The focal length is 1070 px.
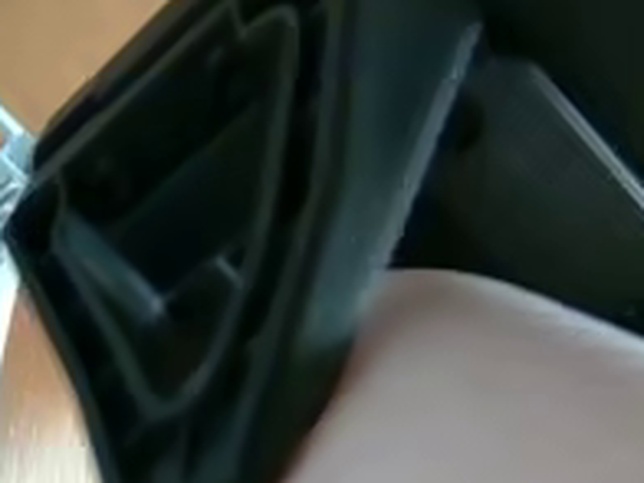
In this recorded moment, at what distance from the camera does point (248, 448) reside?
9.4cm

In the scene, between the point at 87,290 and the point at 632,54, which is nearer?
the point at 87,290

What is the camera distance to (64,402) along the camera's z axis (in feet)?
2.45

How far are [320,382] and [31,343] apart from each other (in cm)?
69.6

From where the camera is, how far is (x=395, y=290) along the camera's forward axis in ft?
0.40

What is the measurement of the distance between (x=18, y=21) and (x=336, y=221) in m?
0.77

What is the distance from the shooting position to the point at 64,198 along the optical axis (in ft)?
0.44

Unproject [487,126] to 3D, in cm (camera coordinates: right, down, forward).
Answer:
(2.0, -1.5, 14.9)

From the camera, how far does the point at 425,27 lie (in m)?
0.13

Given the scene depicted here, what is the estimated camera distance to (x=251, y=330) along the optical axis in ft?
0.34

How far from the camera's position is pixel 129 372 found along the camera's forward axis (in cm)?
11.0

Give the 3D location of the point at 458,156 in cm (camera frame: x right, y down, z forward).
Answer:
(1.7, -1.1, 15.1)

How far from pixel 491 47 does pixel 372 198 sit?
5.0 cm

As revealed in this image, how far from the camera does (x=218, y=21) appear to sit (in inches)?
5.12

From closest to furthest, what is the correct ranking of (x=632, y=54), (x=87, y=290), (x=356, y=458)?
1. (x=356, y=458)
2. (x=87, y=290)
3. (x=632, y=54)

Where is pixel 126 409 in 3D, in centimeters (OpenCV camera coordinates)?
(-2.0, 1.7, 10.5)

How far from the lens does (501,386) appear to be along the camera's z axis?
0.09m

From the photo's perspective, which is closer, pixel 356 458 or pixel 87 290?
pixel 356 458

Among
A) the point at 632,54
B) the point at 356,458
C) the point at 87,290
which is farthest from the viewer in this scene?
the point at 632,54

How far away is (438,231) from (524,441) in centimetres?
7.1

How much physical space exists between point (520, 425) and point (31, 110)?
818 mm

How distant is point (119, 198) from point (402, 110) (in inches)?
1.47
